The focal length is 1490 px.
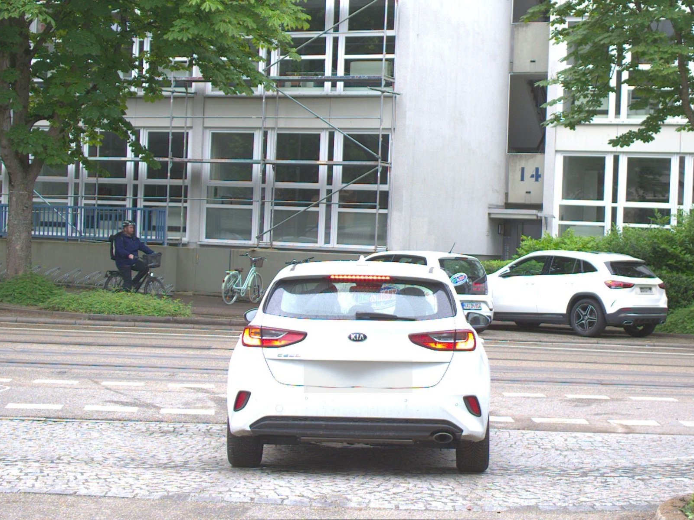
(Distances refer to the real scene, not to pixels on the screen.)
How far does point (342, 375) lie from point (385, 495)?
91cm

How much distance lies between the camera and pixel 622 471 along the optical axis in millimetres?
11000

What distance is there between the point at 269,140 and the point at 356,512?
2887 centimetres

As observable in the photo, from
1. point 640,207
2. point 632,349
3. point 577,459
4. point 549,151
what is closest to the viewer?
point 577,459

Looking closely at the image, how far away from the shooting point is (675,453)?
12.5 m

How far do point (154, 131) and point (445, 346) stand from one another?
2970 cm

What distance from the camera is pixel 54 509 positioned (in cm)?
826

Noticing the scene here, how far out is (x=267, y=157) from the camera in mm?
37082

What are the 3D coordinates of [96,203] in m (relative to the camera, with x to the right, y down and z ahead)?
(-6.43, -1.45, 38.10)

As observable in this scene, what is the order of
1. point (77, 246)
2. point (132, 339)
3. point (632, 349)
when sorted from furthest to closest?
point (77, 246) → point (632, 349) → point (132, 339)

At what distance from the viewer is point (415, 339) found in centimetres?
961

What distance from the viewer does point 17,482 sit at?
30.0ft

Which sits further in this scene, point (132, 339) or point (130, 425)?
point (132, 339)

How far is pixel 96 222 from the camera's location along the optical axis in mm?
38163

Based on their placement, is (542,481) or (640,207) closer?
(542,481)

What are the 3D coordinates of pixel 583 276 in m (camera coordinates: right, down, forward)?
(4.41, 0.30, 27.69)

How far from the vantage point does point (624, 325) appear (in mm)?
27536

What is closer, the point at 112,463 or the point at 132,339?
the point at 112,463

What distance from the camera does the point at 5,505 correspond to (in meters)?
8.22

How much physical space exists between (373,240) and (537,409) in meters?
21.4

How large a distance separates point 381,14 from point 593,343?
18.1 m

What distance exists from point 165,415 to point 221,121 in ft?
79.8

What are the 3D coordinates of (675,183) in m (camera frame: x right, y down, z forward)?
(9.98, -2.31, 45.06)
